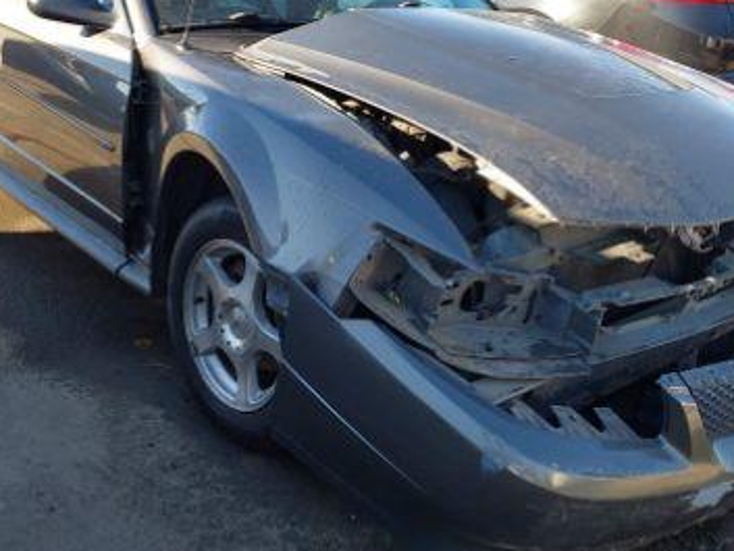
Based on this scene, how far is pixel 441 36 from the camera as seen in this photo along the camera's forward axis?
3371mm

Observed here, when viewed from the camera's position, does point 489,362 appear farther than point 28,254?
No

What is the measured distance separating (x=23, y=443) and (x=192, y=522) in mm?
657

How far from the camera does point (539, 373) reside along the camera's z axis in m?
2.49

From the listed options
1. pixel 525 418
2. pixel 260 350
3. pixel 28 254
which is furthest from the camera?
pixel 28 254

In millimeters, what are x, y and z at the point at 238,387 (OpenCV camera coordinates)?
(-389, 337, 3129)

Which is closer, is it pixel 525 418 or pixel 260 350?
pixel 525 418

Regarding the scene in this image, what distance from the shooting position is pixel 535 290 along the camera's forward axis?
8.56 ft

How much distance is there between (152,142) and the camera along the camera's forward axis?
3400mm

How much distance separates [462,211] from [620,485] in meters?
0.84

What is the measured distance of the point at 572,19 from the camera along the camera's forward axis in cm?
600

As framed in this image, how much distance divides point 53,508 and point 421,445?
115cm

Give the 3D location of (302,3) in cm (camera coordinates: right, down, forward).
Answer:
(-24, -103, 385)

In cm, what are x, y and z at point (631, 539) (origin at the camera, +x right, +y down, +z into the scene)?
(63, 63, 255)

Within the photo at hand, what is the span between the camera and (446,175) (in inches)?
113

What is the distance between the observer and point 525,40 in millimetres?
3474

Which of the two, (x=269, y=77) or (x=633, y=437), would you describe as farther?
(x=269, y=77)

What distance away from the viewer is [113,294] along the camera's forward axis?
4.17m

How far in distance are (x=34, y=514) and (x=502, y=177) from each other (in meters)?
1.57

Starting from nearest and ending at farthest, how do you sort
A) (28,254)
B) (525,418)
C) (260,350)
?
(525,418) → (260,350) → (28,254)

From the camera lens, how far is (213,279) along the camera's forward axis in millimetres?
3140

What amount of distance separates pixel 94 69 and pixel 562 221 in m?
1.90

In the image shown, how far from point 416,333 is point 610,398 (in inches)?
25.5
